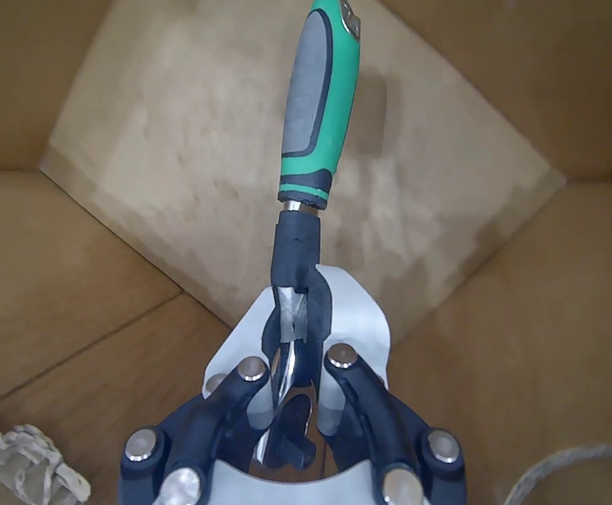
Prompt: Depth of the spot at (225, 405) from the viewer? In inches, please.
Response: Somewhere near 2.9 in.

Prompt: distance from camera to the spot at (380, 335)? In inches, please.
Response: Approximately 3.6 in.

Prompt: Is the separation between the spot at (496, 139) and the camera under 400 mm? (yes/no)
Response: yes

